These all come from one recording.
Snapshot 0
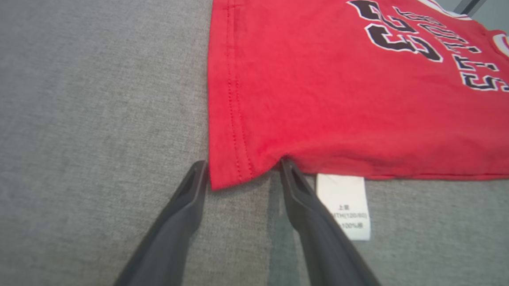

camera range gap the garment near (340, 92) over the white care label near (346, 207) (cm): 3.9
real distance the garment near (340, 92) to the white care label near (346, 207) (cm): 7.7
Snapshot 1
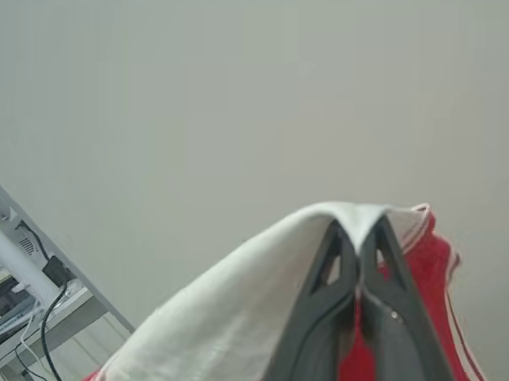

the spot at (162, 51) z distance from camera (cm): 54.6
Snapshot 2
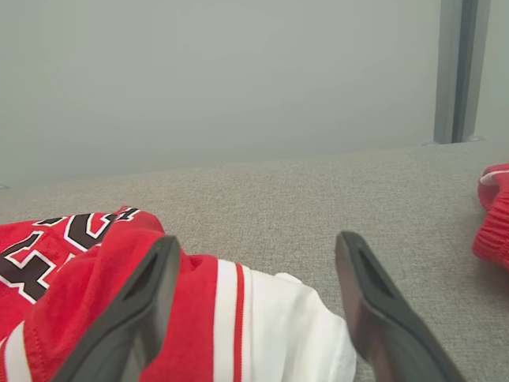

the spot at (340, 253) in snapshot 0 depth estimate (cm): 6.1
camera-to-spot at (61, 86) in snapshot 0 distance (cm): 11.2
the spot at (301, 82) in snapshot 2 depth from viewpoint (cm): 68.5
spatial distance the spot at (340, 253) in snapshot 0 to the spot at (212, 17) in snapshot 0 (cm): 17.6
